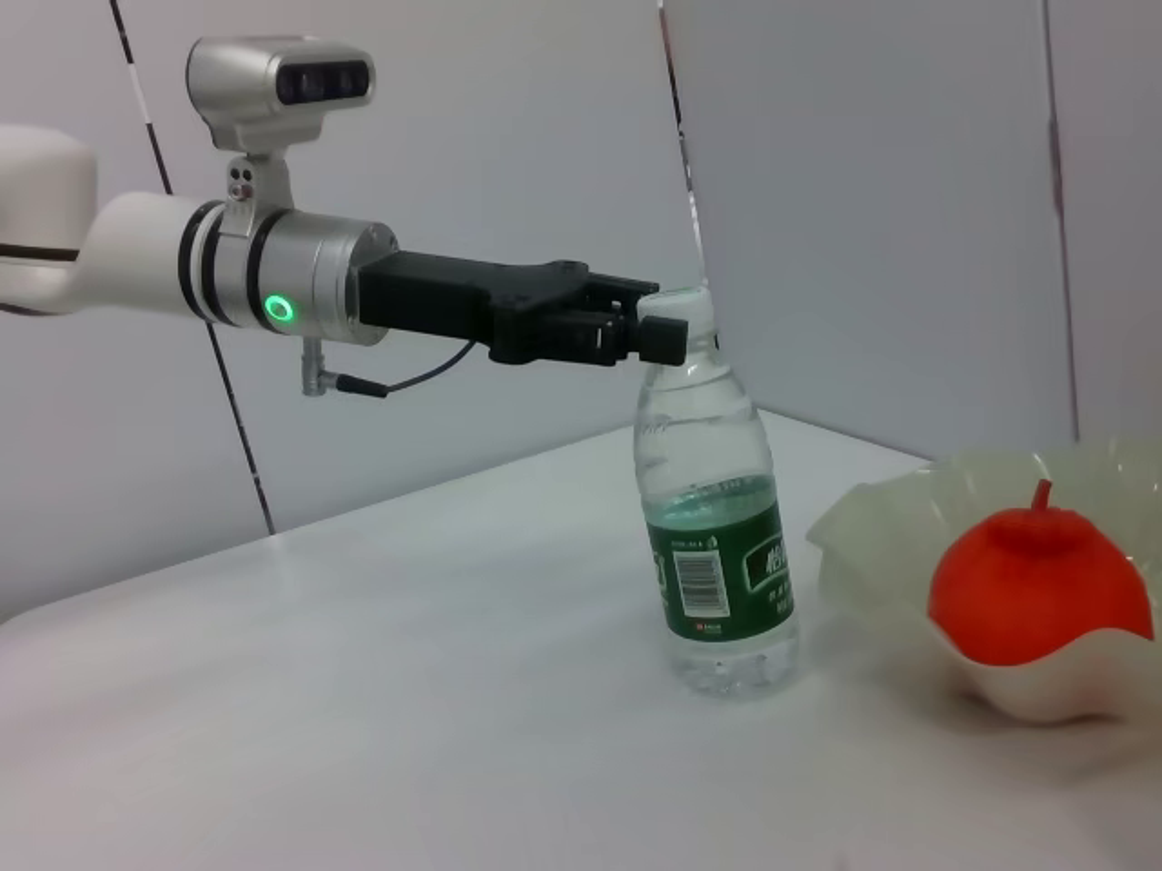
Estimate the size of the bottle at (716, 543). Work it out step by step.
True size ≈ 18.2 cm
Endpoints: (673, 291), (743, 693)
Size in pixels = √((743 − 673)² + (693 − 291)²) = 408 px
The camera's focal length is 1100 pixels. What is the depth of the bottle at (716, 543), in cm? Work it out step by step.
Distance from the camera = focal length × true size / size in pixels = 1100 × 18.2 / 408 = 49.1 cm
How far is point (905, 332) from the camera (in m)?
0.727
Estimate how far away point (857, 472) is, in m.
0.745
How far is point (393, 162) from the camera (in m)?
0.840
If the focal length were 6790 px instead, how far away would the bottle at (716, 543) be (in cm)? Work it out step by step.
Distance from the camera = focal length × true size / size in pixels = 6790 × 18.2 / 408 = 302.9 cm
